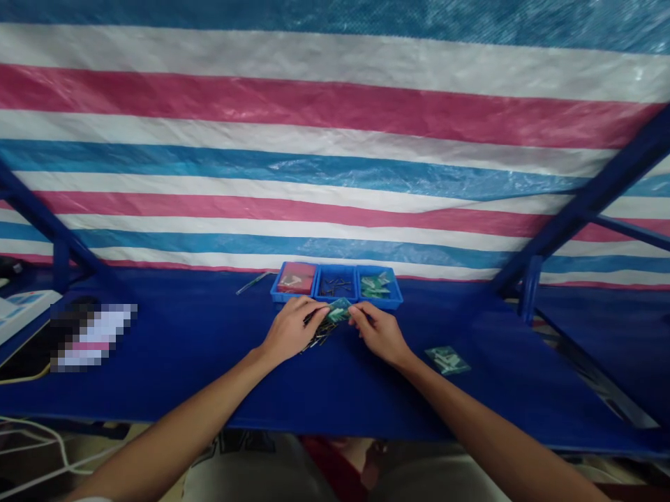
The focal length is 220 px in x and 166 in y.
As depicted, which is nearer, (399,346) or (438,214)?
(399,346)

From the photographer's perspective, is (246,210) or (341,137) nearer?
(341,137)

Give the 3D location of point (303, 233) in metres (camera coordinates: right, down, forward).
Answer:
(-0.083, -0.063, 0.571)

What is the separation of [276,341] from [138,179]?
535 millimetres

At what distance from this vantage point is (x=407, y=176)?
446mm

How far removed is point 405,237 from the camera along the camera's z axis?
22.40 inches

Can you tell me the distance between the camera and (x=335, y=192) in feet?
1.577

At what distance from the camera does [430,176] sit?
0.444 meters

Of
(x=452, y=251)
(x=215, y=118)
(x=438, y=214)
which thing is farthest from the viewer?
(x=452, y=251)

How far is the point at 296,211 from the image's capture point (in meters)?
0.528

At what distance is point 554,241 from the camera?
20.31 inches

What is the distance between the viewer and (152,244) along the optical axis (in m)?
0.554

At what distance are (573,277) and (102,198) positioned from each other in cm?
124.1

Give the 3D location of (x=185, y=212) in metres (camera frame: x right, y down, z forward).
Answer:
(-0.366, -0.123, 0.506)

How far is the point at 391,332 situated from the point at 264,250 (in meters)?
0.399

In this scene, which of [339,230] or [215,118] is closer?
[215,118]

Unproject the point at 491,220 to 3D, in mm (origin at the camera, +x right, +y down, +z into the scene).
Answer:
(347, -90, 520)

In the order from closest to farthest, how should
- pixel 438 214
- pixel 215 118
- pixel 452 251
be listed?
1. pixel 215 118
2. pixel 438 214
3. pixel 452 251

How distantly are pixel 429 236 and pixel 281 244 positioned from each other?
1.242 ft

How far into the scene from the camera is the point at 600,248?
60.5cm

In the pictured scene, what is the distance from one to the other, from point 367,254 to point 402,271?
11.5 centimetres

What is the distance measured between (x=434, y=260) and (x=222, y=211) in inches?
22.35

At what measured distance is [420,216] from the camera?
52.5 cm
